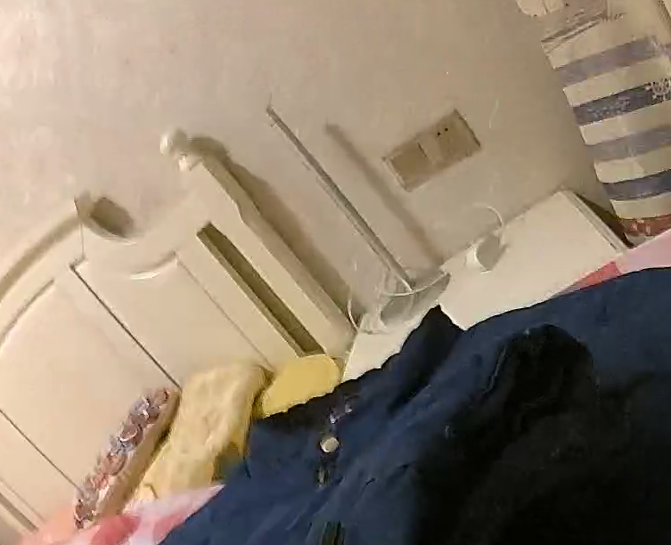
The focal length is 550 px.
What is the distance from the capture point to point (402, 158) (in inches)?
42.14

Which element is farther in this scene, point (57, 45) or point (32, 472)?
point (32, 472)

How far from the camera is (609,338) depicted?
9.58 inches

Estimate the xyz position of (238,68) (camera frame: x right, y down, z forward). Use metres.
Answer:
(-0.200, -0.423, 1.058)

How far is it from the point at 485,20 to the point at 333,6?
11.11 inches

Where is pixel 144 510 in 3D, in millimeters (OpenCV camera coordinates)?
(-235, 270, 583)

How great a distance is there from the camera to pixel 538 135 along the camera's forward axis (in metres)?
1.000

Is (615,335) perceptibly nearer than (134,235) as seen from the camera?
Yes

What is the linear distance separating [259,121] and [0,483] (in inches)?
61.42

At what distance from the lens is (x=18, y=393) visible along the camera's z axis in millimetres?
1425

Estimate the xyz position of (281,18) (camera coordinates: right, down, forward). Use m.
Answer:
(-0.115, -0.511, 1.008)

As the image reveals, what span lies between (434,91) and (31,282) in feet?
3.429

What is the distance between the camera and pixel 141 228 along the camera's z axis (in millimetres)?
1222

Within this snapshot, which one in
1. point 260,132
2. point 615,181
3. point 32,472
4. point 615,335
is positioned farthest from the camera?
point 32,472

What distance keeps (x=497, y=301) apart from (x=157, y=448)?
2.396 ft

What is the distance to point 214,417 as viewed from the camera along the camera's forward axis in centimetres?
105.9

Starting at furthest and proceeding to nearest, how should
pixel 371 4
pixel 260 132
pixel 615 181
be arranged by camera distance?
pixel 260 132 → pixel 371 4 → pixel 615 181

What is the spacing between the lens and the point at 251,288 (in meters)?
1.196

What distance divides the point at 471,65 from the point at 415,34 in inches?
4.74

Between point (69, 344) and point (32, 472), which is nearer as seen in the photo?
point (69, 344)

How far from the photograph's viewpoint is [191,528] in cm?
40.2

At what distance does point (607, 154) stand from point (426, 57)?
423 mm

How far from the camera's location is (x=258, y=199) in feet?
3.773
